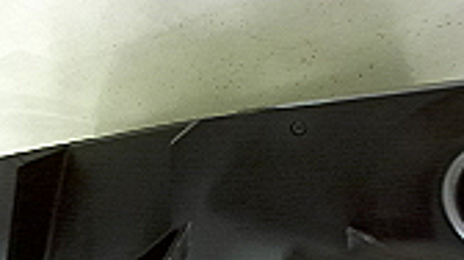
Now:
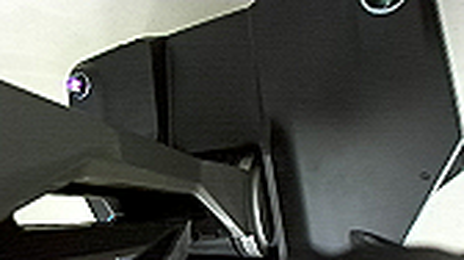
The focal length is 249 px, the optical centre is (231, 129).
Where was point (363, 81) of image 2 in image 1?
out of view
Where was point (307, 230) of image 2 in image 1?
out of view
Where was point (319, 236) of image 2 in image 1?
out of view
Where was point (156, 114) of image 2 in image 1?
out of view
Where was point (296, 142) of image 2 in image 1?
out of view
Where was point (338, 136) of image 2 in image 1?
out of view
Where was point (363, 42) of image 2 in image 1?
out of view
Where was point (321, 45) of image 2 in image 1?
out of view
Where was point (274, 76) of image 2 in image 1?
out of view
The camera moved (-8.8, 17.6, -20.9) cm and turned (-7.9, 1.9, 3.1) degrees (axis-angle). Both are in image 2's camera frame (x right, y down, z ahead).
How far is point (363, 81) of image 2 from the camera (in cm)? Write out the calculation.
Match in image 1: out of view, so can't triangulate
Depth by eye: about 34.1 cm
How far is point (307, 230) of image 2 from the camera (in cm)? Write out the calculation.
Match in image 1: out of view, so can't triangulate
Depth by eye: about 34.8 cm
